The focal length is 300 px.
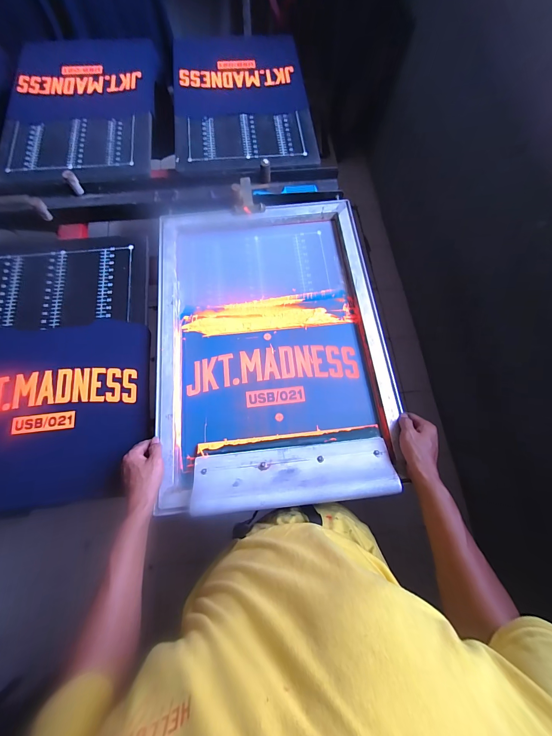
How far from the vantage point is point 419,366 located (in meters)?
1.46

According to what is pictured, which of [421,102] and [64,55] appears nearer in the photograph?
[64,55]

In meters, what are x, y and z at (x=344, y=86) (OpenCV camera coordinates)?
(0.369, -1.515, 1.596)

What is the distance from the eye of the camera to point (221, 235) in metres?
0.71

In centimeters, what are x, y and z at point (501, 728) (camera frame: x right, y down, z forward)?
(13.5, 21.6, 17.8)

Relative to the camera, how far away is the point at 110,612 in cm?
37.8

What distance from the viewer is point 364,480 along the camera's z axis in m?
0.50

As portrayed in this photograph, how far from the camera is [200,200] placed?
2.414 feet

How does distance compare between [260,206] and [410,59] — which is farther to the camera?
[410,59]

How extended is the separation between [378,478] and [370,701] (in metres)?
0.33

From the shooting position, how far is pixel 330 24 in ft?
4.82

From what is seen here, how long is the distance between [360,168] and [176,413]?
1858mm

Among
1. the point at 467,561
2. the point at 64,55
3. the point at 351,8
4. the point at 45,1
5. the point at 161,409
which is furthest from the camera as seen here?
the point at 351,8

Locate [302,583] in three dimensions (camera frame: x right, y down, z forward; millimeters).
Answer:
(27, 220, 302)

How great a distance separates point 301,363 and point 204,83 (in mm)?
929

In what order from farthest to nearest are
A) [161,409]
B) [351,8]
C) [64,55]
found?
[351,8] > [64,55] > [161,409]

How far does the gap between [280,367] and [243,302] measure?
0.573ft

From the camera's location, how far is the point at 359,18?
140.0cm

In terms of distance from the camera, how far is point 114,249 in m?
0.71

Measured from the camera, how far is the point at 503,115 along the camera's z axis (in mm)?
961

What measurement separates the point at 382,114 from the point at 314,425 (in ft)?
5.79

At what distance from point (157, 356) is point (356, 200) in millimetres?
1750

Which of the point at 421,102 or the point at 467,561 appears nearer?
the point at 467,561
